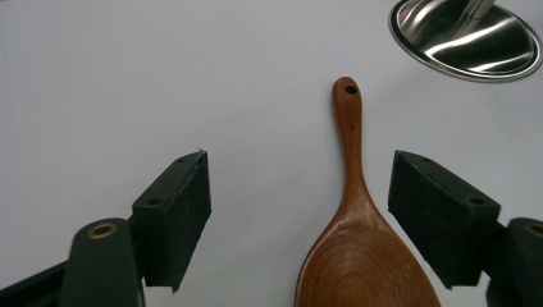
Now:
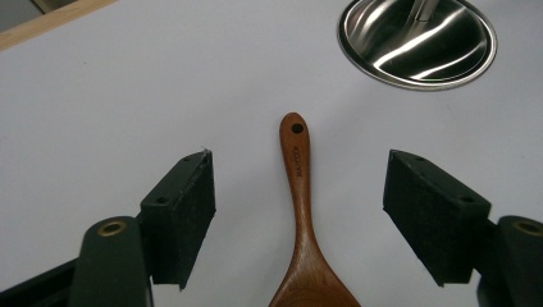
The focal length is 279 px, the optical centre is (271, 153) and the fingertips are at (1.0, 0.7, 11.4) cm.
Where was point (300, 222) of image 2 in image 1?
[352, 170]
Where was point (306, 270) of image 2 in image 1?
[358, 212]
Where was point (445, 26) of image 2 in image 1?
[498, 27]
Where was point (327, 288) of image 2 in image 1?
[378, 232]
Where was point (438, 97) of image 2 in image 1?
[488, 89]
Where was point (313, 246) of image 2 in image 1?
[364, 192]
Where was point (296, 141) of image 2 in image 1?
[350, 100]
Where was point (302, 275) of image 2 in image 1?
[354, 217]
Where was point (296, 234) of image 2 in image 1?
[347, 180]
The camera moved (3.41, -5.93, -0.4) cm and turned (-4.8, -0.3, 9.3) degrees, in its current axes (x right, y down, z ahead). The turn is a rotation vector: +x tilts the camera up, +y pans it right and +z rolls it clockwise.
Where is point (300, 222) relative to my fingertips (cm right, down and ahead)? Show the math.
Same point in image 1: (352, 170)
Lens distortion: small
With the camera's turn undone = (352, 170) rotated by (4.8, 0.3, -9.3) degrees = (353, 133)
Shift in y = 133 − 222 = -89 px
Pixels from centre = 133 − 153 = -20 px
Depth = (focal length × move down − pixels from centre × move ahead) ÷ shift = (279 × (-5.93) − (-20) × (-0.4)) ÷ (-89) = (-1654.47 − 8) ÷ (-89) = -1662.47 ÷ (-89) = 18.7 cm
Right of the camera = (x − centre x) × depth ÷ focal length = (300 − 271) × 18.7 ÷ 279 = 1.9 cm
Down from the camera = (y − centre y) × depth ÷ focal length = (222 − 153) × 18.7 ÷ 279 = 4.6 cm
From the fingertips = (right, down, depth) − fingertips = (1.9, 4.6, 18.7) − (1.0, 0.7, 11.4) = (0.9, 3.9, 7.3) cm
Would closing now pinch that exact spot? no
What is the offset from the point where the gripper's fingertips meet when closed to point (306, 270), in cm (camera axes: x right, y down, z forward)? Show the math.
Same point in image 1: (358, 212)
Lens distortion: small
With the camera's turn undone = (358, 212) rotated by (4.8, 0.3, -9.3) degrees = (365, 173)
Shift in y = 173 − 270 = -97 px
Pixels from centre = 173 − 153 = 20 px
Depth = (focal length × move down − pixels from centre × move ahead) ÷ shift = (279 × (-5.93) − 20 × (-0.4)) ÷ (-97) = (-1654.47 − (-8)) ÷ (-97) = -1646.47 ÷ (-97) = 17.0 cm
Right of the camera = (x − centre x) × depth ÷ focal length = (306 − 271) × 17.0 ÷ 279 = 2.1 cm
Down from the camera = (y − centre y) × depth ÷ focal length = (270 − 153) × 17.0 ÷ 279 = 7.1 cm
From the fingertips = (right, down, depth) − fingertips = (2.1, 7.1, 17.0) − (1.0, 0.7, 11.4) = (1.1, 6.4, 5.6) cm
Would closing now pinch that exact spot? no
